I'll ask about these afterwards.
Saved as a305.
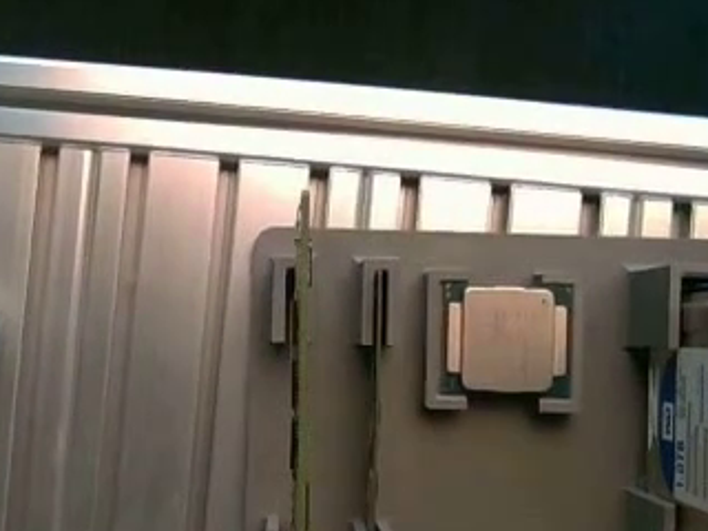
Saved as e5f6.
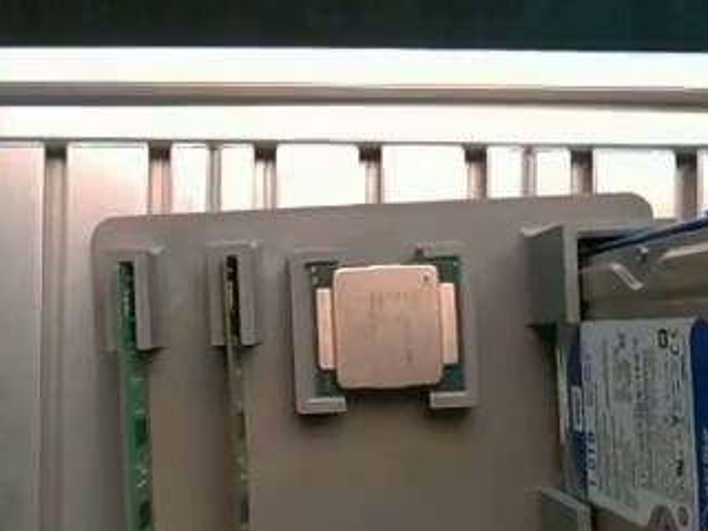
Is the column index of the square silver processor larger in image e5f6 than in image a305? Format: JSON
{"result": "no"}
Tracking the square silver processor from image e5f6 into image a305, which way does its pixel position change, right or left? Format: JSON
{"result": "right"}
